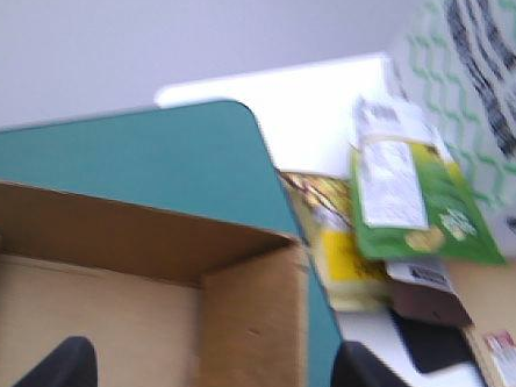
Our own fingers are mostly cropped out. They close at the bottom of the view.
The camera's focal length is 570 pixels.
In gripper-forward terms, how far away is the box at 188,305 from the tips? (in meters) Roughly is fine.
0.30 metres.
